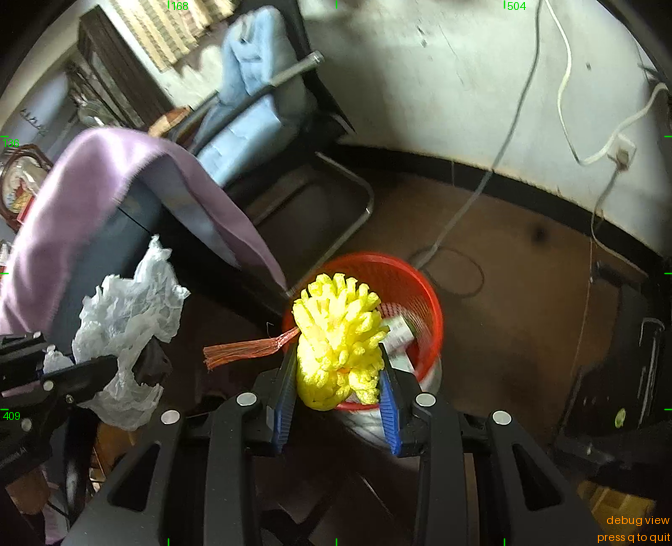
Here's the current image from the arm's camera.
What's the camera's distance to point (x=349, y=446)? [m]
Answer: It's roughly 0.632 metres from the lens.
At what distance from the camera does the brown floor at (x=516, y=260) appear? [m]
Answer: It's about 0.681 metres away.
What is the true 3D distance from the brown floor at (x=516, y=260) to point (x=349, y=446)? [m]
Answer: My estimate is 0.763 metres.
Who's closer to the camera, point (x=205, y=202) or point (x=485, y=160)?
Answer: Point (x=205, y=202) is in front.
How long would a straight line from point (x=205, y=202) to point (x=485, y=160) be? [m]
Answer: My estimate is 0.858 metres.
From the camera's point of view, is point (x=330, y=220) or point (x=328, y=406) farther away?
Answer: Looks like point (x=330, y=220).
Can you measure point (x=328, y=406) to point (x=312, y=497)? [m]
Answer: It's about 0.769 metres.
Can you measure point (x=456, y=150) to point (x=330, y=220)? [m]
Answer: roughly 0.554 metres
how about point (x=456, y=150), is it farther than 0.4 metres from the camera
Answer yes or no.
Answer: Yes.
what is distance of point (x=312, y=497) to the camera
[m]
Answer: 0.585 metres or so.
